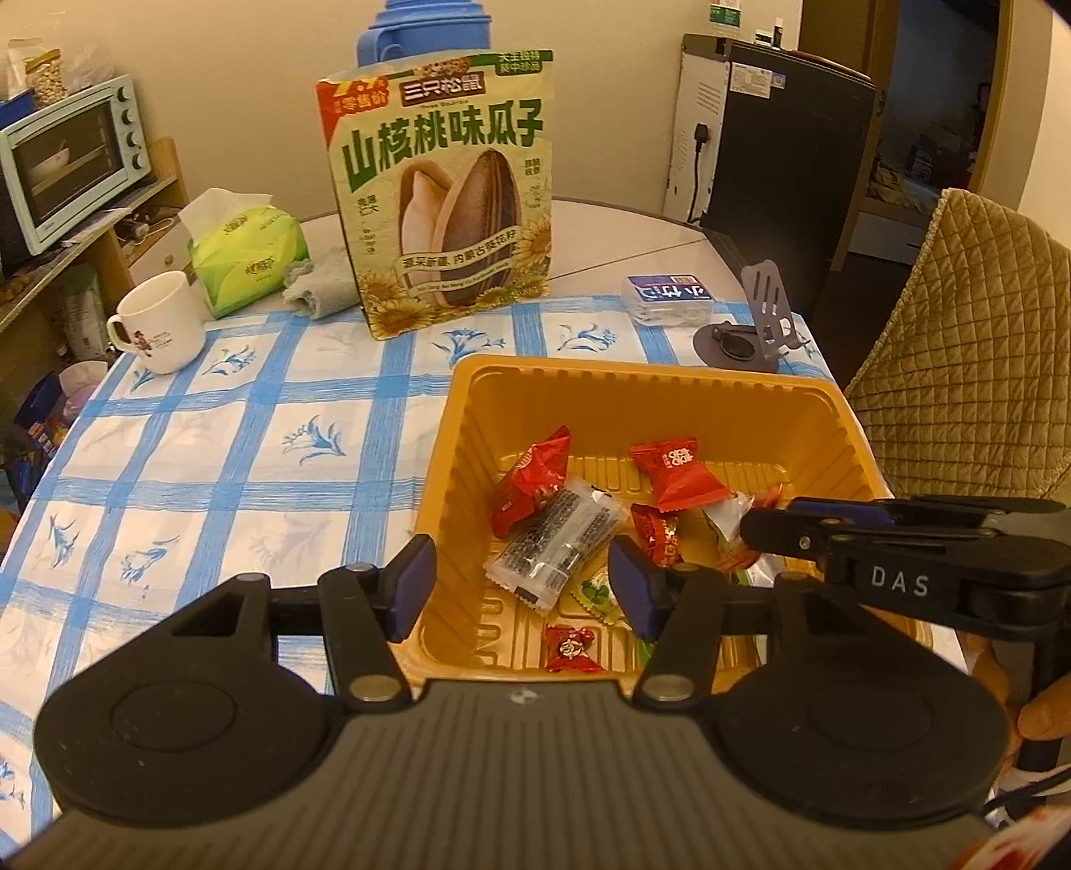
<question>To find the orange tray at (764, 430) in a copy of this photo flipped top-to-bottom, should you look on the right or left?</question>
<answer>right</answer>
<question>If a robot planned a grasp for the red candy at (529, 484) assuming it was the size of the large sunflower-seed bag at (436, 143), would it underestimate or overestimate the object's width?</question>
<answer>overestimate</answer>
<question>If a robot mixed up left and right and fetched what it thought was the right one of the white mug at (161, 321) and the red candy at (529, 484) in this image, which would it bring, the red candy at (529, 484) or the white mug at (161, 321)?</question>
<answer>the white mug</answer>
